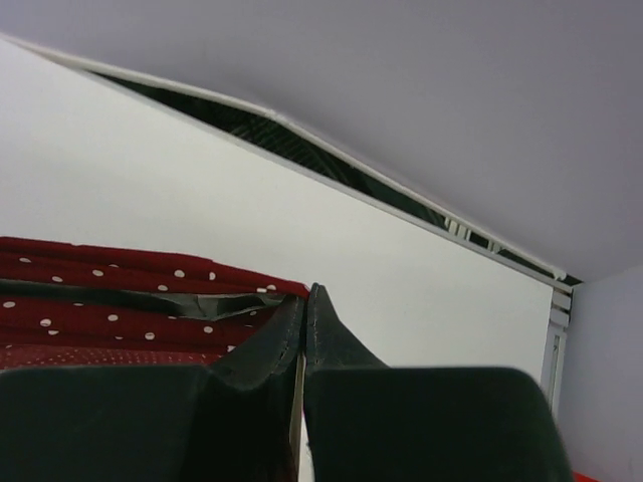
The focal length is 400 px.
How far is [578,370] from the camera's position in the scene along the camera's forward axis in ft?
1.873

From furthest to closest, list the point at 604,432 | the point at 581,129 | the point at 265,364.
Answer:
1. the point at 604,432
2. the point at 581,129
3. the point at 265,364

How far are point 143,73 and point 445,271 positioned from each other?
54.2 cm

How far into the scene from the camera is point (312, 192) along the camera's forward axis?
0.573 meters

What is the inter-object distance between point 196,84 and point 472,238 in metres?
0.481

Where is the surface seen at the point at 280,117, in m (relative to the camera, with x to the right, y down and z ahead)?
(-0.063, -0.186, 0.585)

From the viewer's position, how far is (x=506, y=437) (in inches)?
1.18

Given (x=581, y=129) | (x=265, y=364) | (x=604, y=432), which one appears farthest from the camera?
(x=604, y=432)

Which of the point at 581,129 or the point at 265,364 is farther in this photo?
the point at 581,129

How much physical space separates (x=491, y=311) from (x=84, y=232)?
55.3 cm

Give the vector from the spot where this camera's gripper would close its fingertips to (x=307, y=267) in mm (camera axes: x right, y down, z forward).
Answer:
(-16, 12, 382)

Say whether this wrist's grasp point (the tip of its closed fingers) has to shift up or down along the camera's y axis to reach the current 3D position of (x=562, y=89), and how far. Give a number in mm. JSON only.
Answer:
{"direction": "up", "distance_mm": 161}

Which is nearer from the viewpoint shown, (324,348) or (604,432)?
(324,348)

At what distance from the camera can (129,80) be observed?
0.587 m

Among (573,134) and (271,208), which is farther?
(271,208)

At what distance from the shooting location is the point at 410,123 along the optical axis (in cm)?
48.3

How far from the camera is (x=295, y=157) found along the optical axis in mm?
604

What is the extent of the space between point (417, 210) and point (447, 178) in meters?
0.084

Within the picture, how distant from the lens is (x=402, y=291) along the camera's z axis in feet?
1.801

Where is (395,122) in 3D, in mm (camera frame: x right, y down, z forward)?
(89, -151, 492)

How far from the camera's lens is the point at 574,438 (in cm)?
53.3

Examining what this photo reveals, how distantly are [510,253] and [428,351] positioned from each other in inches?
9.01

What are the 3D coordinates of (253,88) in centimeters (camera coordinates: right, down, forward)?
(-9.6, -21.4, 54.7)

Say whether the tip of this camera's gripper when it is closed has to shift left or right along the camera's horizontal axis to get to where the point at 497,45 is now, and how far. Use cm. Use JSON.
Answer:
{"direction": "right", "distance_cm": 15.9}

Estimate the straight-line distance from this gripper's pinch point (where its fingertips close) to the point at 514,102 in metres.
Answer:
0.353

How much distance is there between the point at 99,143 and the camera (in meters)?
0.529

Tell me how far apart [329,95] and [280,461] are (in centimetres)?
48.5
